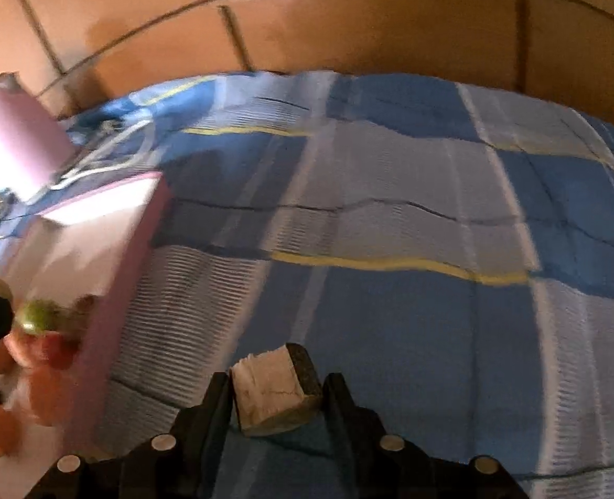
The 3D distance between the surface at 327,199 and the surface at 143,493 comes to 21 centimetres.
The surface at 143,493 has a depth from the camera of 5 centimetres.
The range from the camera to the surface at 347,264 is 19 centimetres.
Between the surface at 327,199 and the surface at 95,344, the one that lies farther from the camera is the surface at 327,199.
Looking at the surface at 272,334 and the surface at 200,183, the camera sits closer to the surface at 272,334.
